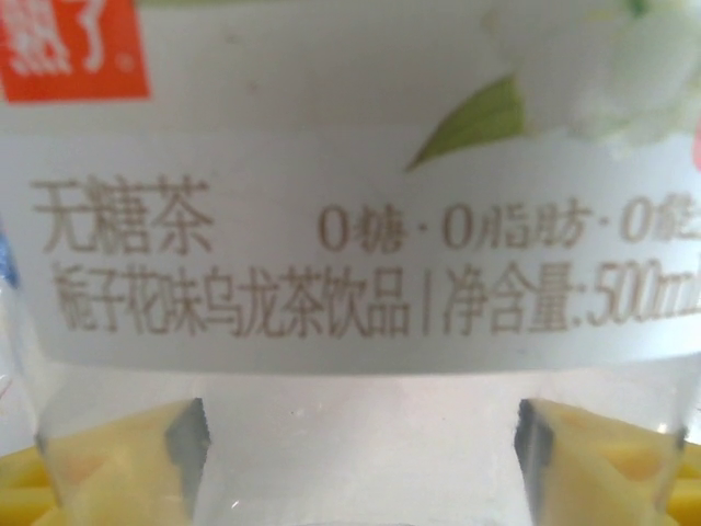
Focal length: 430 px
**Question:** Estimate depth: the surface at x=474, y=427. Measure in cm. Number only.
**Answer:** 21.5

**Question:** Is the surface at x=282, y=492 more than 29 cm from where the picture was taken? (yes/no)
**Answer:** no

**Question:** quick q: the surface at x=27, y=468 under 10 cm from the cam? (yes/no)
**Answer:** yes

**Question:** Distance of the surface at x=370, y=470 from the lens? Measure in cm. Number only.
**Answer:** 21.3

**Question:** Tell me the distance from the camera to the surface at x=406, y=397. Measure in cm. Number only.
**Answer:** 22.4

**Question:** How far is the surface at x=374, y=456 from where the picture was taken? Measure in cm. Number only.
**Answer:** 21.6

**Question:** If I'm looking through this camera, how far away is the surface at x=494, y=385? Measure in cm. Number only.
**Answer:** 22.2

